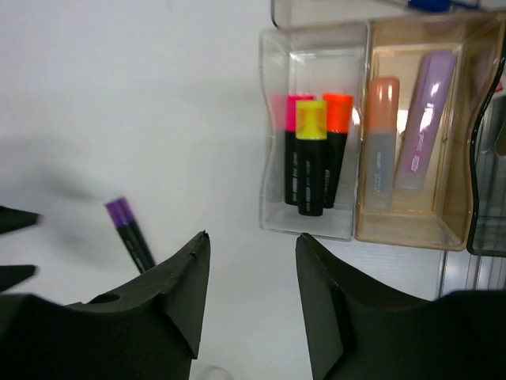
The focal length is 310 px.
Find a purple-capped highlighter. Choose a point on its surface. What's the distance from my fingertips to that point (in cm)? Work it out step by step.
Where the fingertips would meet: at (252, 239), depth ≈ 14.9 cm
Purple-capped highlighter: at (438, 65), depth ≈ 24.2 cm
Ahead = object depth - fingertip depth = 24.2 - 14.9 = 9.3 cm
Right of the fingertips ≈ 14.4 cm
Down from the fingertips ≈ -12.2 cm
Total distance = √(ahead² + right² + down²) = √(9.3² + 14.4² + (-12.2)²) = 21.0 cm
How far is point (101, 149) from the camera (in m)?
0.382
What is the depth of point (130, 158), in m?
0.372
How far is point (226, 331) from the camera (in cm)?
38.9
